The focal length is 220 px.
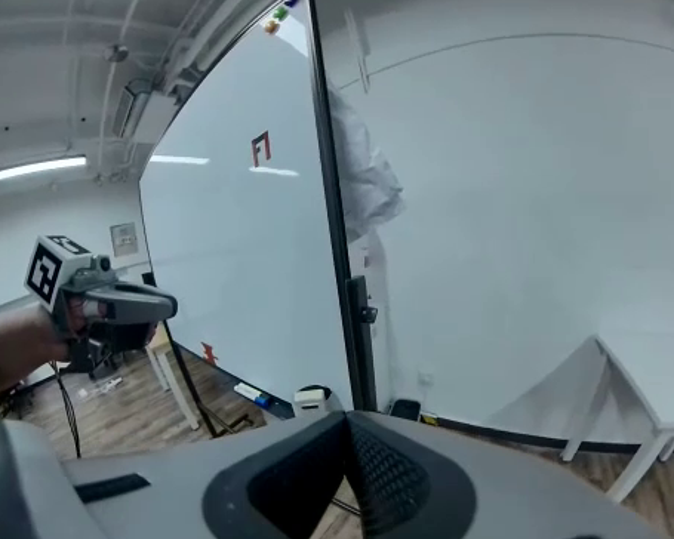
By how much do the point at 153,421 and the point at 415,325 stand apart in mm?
2398

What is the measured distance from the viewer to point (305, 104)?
32.5cm

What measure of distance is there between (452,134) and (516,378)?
1.28 m

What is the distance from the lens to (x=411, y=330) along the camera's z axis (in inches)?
48.56

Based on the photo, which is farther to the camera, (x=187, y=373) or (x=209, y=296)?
(x=187, y=373)

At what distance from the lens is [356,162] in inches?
12.66

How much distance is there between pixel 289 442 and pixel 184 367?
149.3 cm

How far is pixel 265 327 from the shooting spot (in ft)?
1.58

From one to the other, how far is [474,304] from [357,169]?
1.01m

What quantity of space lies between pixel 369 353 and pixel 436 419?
4.377ft

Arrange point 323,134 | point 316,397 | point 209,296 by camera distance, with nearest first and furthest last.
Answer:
point 323,134, point 316,397, point 209,296

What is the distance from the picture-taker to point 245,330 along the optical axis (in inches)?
21.39

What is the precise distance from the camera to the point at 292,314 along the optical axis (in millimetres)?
420

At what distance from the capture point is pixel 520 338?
879 mm

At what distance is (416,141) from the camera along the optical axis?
1050 millimetres

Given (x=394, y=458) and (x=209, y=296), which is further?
(x=209, y=296)

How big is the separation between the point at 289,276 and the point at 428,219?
3.017ft

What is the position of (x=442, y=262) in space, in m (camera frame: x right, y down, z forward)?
(0.535, -0.044, 1.085)

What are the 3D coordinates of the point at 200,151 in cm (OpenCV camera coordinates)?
(-36.2, -32.6, 53.2)

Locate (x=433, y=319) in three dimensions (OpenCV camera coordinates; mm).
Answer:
(533, 264, 1149)

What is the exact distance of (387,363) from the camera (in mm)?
1326

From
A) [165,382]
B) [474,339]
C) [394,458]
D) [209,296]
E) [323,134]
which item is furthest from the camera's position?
[165,382]

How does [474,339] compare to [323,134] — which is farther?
[474,339]
